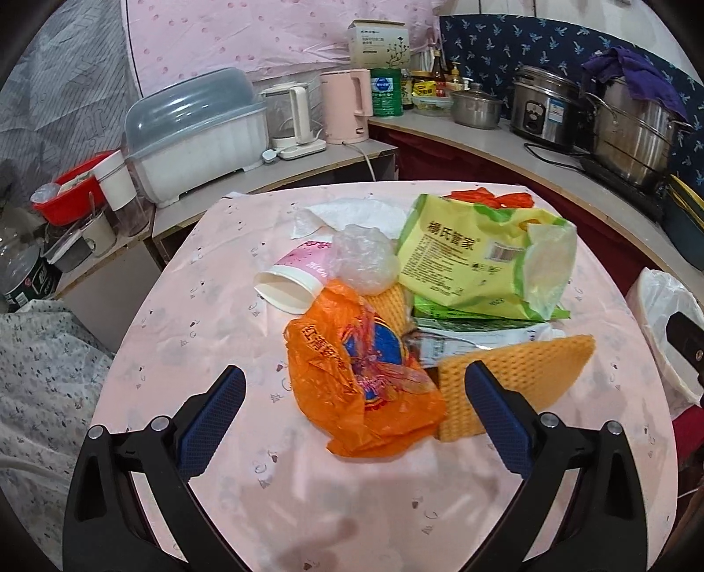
As the crow flies, the white lidded box at x=197, y=136 to the orange plastic bag at x=357, y=374 is 64.6 cm.
The pink kettle at x=348, y=105 is at a depth of 67.5 cm.
From the lens, the white lidded box at x=197, y=136 is about 50.2 cm away.
The pink paper cup at x=295, y=282 has a depth from the camera of 23.9 cm.
Of the point at x=400, y=156 and the yellow-green snack bag at x=480, y=259, the shallower in depth is the yellow-green snack bag at x=480, y=259.
The point at x=158, y=260 sits deeper in the scene than the pink table at x=211, y=308, by 25.0 cm.
